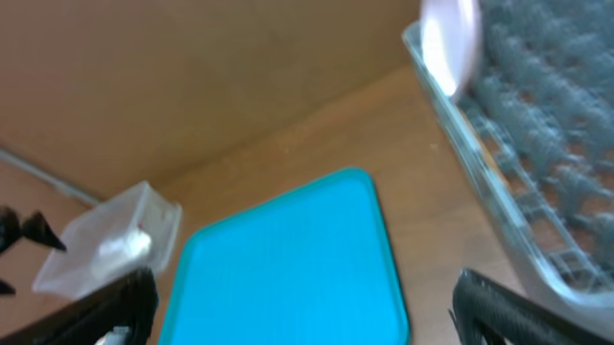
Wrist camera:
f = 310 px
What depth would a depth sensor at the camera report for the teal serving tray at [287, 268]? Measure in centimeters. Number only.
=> 48.8
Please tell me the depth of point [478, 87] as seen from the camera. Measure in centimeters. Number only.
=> 44.6
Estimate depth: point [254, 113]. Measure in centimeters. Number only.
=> 74.2
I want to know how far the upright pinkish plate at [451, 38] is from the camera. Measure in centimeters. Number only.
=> 47.5
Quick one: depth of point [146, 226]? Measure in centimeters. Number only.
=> 66.0
